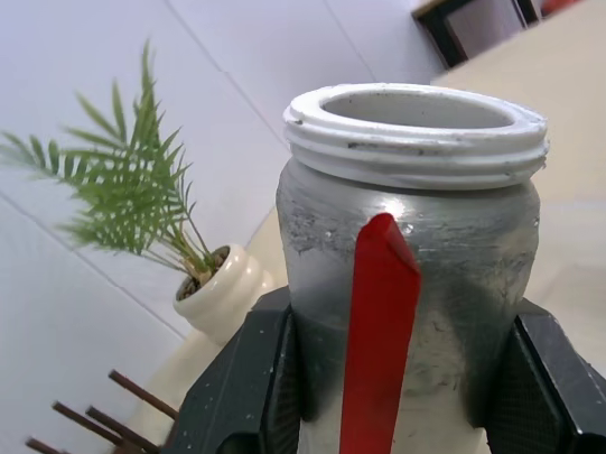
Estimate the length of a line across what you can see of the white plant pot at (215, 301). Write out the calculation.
Actual span: about 10.6 cm
Opposite edges: (194, 326), (255, 259)
Span in pixels = sqrt((255 - 194)^2 + (326 - 259)^2) = 91 px
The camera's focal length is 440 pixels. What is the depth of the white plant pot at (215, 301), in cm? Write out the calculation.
Distance = focal length * actual span / span in pixels = 440 * 10.6 / 91 = 51.3 cm
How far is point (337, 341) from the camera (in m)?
0.07
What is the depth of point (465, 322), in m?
0.07
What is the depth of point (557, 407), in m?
0.06
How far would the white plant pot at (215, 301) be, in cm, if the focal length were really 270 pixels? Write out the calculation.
Distance = focal length * actual span / span in pixels = 270 * 10.6 / 91 = 31.5 cm
